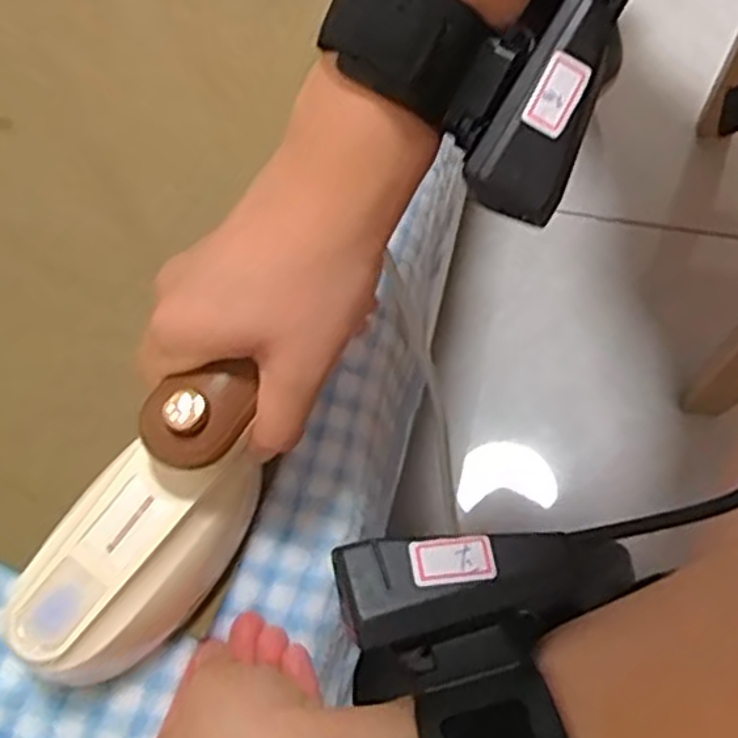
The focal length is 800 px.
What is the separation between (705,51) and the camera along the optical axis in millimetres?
921

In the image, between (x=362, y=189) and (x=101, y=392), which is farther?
(x=101, y=392)

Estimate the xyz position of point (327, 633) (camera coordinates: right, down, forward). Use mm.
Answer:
(-18, 116, 351)

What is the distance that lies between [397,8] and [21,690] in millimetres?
287

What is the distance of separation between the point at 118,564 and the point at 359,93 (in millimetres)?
187

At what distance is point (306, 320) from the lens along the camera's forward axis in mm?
271

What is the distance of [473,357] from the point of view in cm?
87.3

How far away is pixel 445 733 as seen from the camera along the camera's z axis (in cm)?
20.3

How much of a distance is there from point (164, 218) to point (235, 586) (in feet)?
0.594

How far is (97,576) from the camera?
293 millimetres

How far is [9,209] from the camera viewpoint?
1.325ft

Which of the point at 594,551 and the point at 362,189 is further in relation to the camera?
the point at 594,551

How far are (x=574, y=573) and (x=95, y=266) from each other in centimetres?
45.4

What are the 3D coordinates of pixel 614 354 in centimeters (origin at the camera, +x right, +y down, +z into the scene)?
(26.1, -1.6, 85.4)

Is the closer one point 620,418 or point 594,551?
point 594,551

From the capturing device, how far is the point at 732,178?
0.984 m

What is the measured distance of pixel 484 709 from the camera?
20.5 centimetres

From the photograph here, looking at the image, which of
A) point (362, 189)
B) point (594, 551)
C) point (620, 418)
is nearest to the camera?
point (362, 189)

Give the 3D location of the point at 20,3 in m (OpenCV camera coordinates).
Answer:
(-0.203, -0.213, 0.460)

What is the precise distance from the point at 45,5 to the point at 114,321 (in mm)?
218

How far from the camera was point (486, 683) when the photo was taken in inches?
8.56

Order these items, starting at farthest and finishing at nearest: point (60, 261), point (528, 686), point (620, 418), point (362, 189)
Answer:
point (620, 418) > point (60, 261) > point (362, 189) > point (528, 686)

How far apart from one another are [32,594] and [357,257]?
16.8 centimetres
